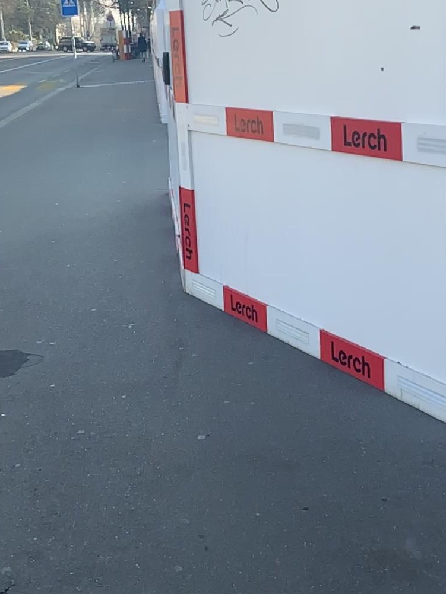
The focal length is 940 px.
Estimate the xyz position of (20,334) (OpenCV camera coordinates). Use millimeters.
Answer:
(-1024, 184, 4884)

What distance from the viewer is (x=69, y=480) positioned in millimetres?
3324

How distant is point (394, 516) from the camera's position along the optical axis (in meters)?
2.93

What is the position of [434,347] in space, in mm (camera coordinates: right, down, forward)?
(816, 195, 3628)

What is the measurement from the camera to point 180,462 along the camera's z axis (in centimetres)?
339

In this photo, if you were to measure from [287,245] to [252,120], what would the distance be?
0.64 m

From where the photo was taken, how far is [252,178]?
15.7ft

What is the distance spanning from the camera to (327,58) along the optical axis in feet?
12.9

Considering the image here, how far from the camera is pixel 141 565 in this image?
2791mm

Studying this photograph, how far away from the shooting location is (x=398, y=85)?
3.51 metres

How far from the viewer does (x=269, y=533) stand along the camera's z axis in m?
2.90

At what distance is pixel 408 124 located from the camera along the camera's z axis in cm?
351

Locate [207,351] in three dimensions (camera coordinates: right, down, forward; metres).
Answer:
(-0.07, 0.26, 4.57)
